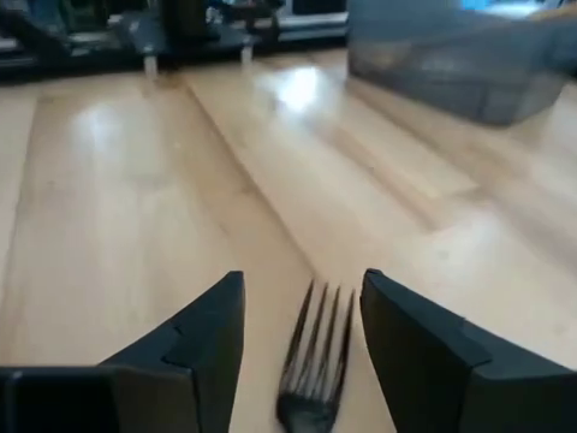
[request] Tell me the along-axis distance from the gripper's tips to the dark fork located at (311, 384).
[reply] around 14 millimeters
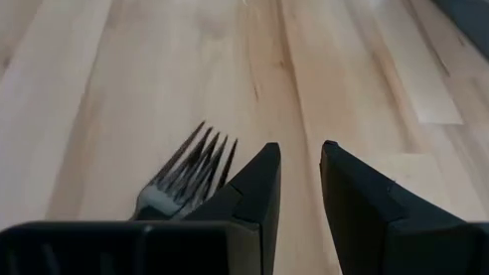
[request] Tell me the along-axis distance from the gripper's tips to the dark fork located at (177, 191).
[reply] around 45 millimeters
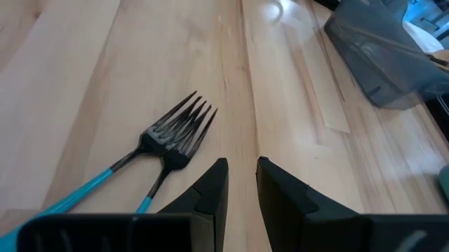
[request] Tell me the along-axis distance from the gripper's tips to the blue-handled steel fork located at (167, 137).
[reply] around 52 millimeters
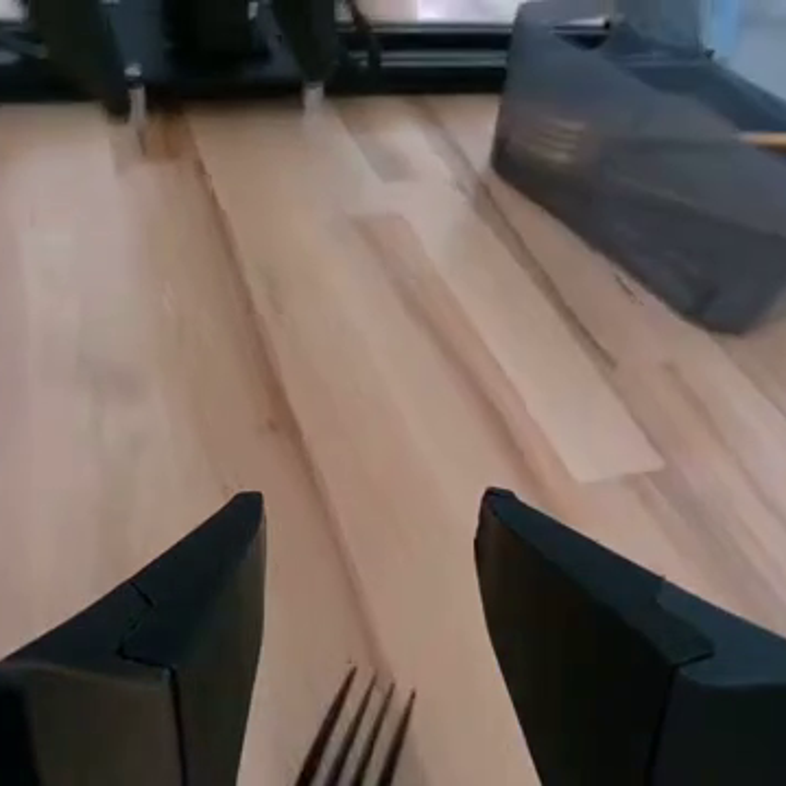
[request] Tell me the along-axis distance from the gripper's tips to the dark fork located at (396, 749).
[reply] around 48 millimeters
